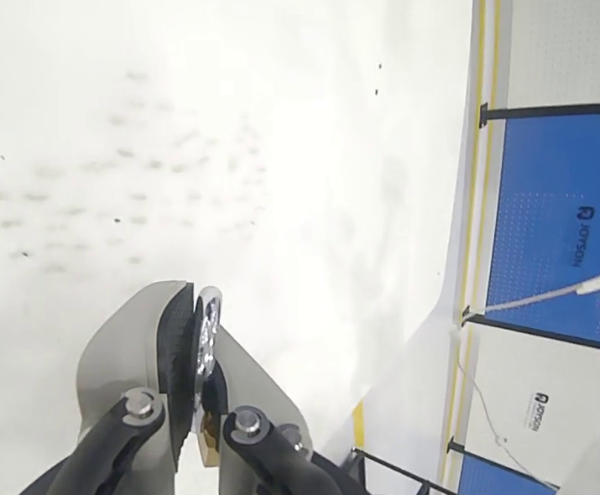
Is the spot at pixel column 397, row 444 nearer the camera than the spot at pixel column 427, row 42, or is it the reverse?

spot at pixel column 427, row 42

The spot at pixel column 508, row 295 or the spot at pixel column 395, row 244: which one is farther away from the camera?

spot at pixel column 508, row 295

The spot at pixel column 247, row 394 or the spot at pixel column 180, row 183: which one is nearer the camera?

spot at pixel column 247, row 394

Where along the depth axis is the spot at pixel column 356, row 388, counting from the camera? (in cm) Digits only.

40.9

